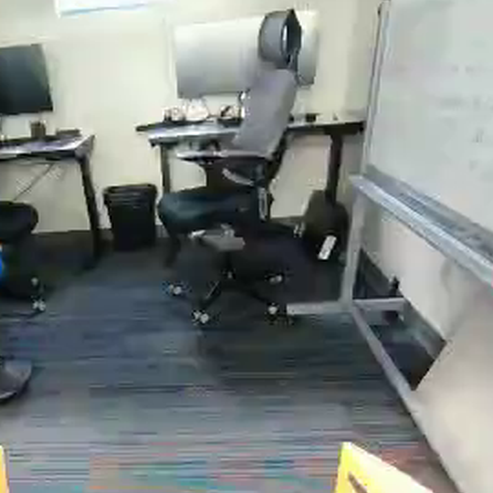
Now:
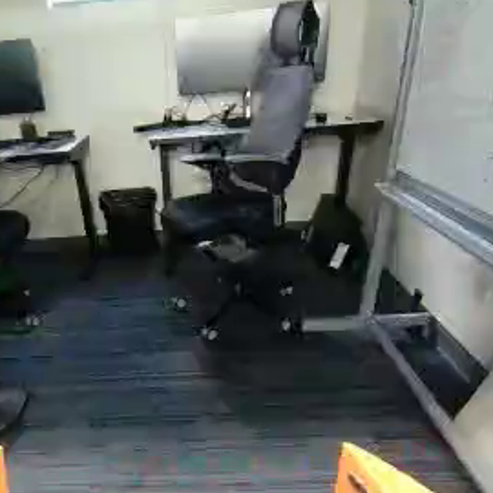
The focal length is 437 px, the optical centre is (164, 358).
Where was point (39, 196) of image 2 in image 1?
[47, 190]
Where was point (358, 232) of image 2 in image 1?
[346, 226]
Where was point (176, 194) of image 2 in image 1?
[174, 188]
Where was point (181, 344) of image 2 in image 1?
[176, 325]
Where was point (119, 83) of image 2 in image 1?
[123, 85]
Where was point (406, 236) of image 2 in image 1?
[383, 227]
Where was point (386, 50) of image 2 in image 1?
[370, 54]
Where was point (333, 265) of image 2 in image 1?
[321, 256]
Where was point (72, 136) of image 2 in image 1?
[78, 134]
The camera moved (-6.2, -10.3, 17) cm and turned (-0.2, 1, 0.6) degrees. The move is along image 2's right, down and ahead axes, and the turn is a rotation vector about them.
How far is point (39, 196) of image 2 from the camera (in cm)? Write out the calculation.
Match in image 1: (47, 190)
Lens distortion: small
Without the rotation = (47, 190) rotated by (0.2, -1, -0.6) degrees = (37, 189)
Shift in y = 189 − 196 = -7 px, too small to triangulate
Depth ≈ 302.8 cm
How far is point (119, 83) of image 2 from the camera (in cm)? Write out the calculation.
Match in image 1: (123, 85)
Lens distortion: small
Without the rotation = (123, 85) rotated by (0.2, -1, -0.6) degrees = (112, 83)
Shift in x = 112 − 119 = -7 px, too small to triangulate
Depth ≈ 261.7 cm
